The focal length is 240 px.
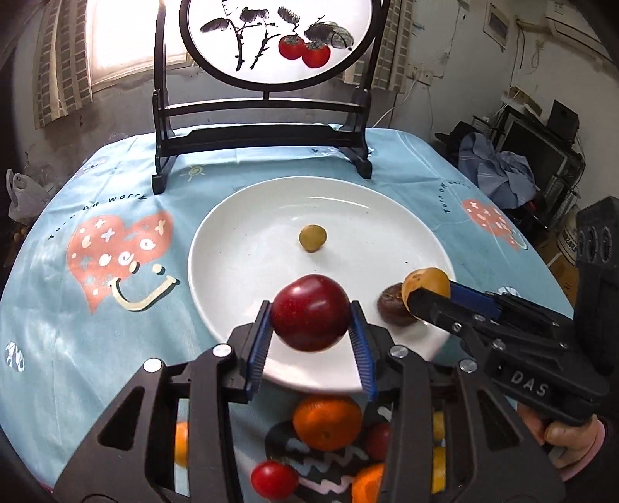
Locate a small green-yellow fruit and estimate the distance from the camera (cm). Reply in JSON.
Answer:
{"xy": [312, 237], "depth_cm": 23.7}

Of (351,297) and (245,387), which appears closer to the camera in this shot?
(245,387)

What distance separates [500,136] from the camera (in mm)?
1027

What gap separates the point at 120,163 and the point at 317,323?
1.598ft

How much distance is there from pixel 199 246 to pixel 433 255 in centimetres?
24.2

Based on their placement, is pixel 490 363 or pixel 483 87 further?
pixel 483 87

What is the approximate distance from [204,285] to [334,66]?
0.348 metres

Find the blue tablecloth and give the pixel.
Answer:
[97,329]

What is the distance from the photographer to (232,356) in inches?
2.90

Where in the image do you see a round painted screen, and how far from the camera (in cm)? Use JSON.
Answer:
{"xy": [267, 128], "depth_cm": 36.0}

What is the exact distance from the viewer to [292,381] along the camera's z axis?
0.417 ft

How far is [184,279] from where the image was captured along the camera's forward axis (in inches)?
8.02

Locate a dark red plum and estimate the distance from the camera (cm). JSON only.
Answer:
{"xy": [310, 312], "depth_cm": 9.8}

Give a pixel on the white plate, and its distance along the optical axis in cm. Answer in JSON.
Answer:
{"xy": [240, 271], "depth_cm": 21.6}

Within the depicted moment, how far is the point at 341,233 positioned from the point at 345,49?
28.5cm

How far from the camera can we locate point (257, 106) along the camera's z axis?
32.4cm

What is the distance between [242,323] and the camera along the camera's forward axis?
174 mm

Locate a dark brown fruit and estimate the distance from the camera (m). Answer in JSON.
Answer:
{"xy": [393, 308], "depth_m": 0.186}

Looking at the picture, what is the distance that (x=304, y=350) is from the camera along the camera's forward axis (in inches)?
4.06

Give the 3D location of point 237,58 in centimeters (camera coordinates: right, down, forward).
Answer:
(-11.0, -28.5, 26.8)

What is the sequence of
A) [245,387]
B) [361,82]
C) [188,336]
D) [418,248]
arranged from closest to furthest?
[245,387] < [188,336] < [418,248] < [361,82]

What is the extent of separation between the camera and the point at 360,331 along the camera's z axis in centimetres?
9.4

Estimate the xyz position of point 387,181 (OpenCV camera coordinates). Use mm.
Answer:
(136, -112, 389)
